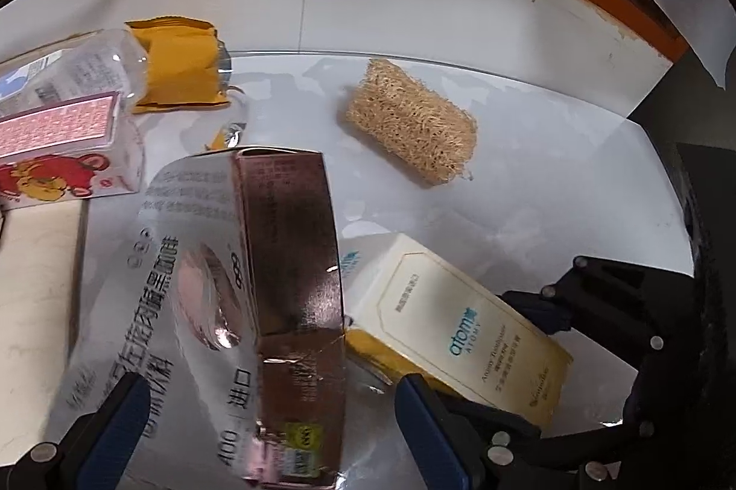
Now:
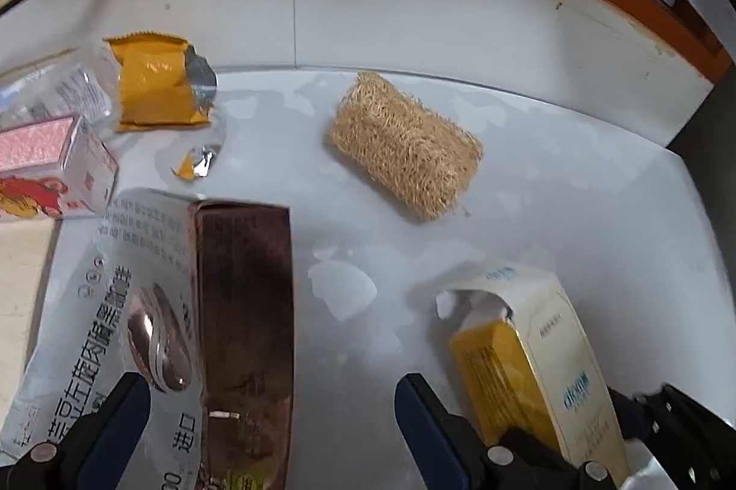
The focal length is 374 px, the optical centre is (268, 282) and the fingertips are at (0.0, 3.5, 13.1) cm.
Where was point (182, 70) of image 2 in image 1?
[214, 51]
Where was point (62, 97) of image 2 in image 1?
[75, 81]
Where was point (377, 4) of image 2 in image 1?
out of view
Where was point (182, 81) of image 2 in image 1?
[213, 63]
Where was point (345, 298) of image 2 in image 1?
[375, 252]
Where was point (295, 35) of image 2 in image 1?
[302, 22]
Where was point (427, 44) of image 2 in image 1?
[421, 31]
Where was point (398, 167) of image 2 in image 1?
[413, 139]
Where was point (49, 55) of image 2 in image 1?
[55, 41]
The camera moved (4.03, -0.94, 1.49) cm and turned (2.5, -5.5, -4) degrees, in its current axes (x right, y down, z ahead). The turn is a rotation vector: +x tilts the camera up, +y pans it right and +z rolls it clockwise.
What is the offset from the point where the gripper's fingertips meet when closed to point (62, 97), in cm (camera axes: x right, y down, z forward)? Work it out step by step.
Same point in image 1: (75, 81)
Lens distortion: too large to triangulate
Depth by eye ≈ 18.4 cm
Right of the camera ≈ -12.7 cm
Down from the camera ≈ -11.4 cm
Offset = (right, down, depth) - fingertips = (-12.7, -11.4, 18.4) - (0.0, 3.5, 13.1) = (-12.7, -14.9, 5.3) cm
Between the fingers? no
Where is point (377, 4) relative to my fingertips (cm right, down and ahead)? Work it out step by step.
Same point in image 1: out of view, so can't triangulate
Depth by eye ≈ 17.4 cm
Right of the camera ≈ 6.6 cm
Down from the camera ≈ -16.9 cm
Offset = (right, down, depth) - fingertips = (6.6, -16.9, 17.4) - (0.0, 3.5, 13.1) = (6.6, -20.4, 4.3) cm
Between the fingers? no
